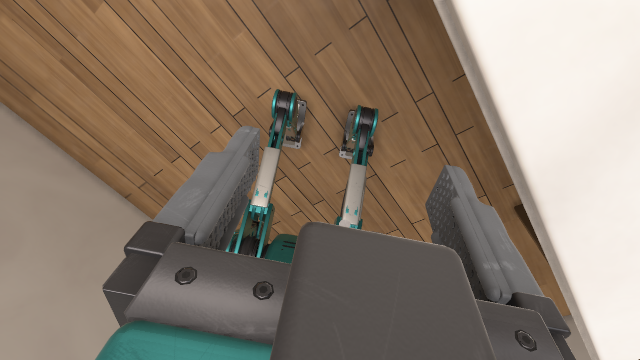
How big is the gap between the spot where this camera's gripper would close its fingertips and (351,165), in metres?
0.523

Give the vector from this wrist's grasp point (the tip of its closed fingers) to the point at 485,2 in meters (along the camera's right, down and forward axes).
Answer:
(0.144, -0.164, 0.125)

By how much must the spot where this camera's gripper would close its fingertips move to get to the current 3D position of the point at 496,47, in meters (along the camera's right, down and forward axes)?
(0.168, -0.130, 0.146)

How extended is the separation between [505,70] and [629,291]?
1.555 ft

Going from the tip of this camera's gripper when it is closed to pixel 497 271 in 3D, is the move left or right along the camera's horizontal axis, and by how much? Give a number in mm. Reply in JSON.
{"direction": "right", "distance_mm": 44}

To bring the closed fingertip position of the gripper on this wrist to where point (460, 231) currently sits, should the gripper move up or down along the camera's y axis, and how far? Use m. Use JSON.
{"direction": "down", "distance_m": 0.027}

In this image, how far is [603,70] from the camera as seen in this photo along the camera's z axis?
0.305 metres

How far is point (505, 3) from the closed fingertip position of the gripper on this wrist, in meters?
0.261

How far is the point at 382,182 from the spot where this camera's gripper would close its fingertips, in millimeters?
1184

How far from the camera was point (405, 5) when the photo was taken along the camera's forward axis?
3.004ft

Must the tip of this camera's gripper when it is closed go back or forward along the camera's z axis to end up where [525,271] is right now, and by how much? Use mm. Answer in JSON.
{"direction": "back", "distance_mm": 60}

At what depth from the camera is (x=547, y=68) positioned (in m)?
0.309

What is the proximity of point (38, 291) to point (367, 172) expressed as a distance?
136.7 centimetres

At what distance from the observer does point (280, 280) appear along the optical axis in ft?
0.228

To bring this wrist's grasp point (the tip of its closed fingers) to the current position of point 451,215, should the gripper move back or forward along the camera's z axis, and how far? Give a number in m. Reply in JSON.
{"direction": "back", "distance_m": 0.027}

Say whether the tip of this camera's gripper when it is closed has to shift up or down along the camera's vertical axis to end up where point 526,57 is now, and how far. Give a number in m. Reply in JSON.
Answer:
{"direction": "up", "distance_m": 0.121}

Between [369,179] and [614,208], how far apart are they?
928 millimetres

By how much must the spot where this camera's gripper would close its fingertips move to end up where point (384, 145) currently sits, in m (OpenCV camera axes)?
(0.250, -0.135, 1.047)

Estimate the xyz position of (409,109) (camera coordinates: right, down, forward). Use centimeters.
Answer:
(33.7, -26.6, 110.6)

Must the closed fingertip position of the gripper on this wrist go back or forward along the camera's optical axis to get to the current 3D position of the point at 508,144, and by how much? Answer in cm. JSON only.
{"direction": "forward", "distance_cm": 22.6}
